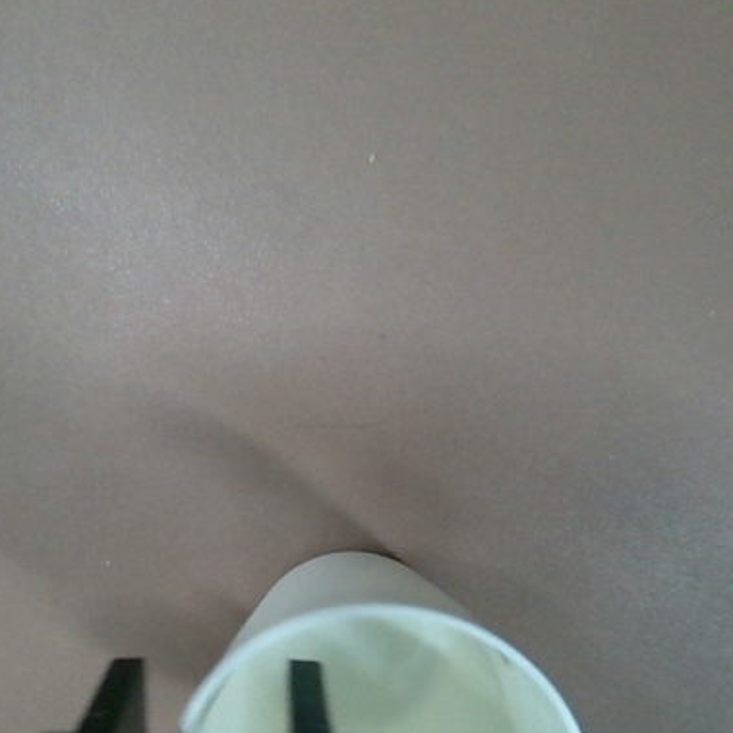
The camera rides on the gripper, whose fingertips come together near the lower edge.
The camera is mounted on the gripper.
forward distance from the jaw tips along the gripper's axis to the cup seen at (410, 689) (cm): 5.1
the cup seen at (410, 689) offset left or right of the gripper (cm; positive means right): 5.4
